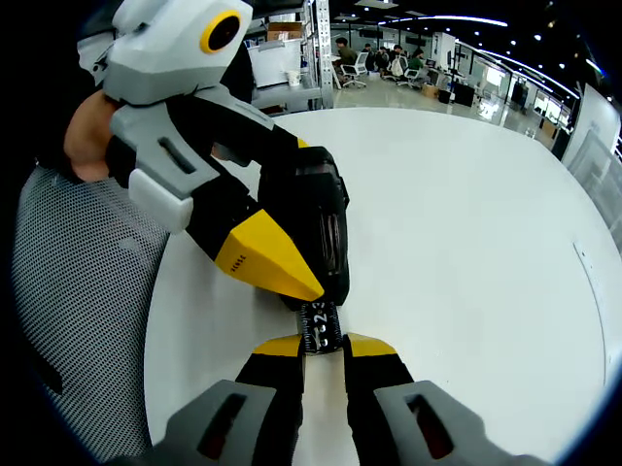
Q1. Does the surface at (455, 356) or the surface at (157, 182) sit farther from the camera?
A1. surface at (455, 356)

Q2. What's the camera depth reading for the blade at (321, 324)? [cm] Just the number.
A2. 11.2

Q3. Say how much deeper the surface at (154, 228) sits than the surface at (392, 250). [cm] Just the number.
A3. 2.9

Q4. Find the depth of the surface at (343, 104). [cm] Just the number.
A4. 237.6

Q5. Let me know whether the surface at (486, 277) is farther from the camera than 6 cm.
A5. Yes

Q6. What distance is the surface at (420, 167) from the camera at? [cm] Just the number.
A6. 23.1

